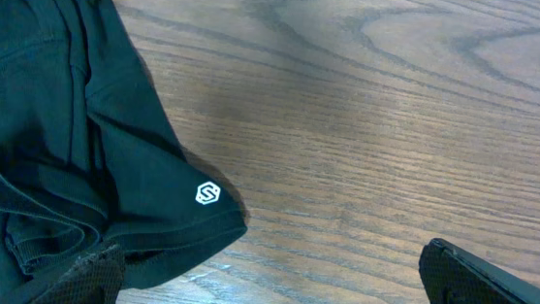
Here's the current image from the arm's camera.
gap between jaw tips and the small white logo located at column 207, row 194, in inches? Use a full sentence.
The small white logo located at column 207, row 194 is located 6.0 in from the end effector's fingertips.
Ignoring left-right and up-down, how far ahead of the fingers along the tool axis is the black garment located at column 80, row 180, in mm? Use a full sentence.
Along the gripper's pointing direction, the black garment located at column 80, row 180 lies ahead of the fingertips by 116 mm.
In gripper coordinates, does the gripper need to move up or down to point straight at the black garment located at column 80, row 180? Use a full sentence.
For pointing at the black garment located at column 80, row 180, the required vertical shift in the gripper's frame is down.
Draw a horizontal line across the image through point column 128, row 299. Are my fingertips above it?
Yes.
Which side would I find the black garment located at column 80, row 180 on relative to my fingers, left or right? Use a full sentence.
To center on the black garment located at column 80, row 180, the arm must translate left.
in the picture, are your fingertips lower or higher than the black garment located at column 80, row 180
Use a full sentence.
In the picture, the fingertips appear lower than the black garment located at column 80, row 180.
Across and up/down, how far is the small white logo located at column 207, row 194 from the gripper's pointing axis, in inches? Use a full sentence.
In the gripper's frame, pointing the fingers straight at the small white logo located at column 207, row 194 calls for a shift of 1.9 in left and 2.6 in down.
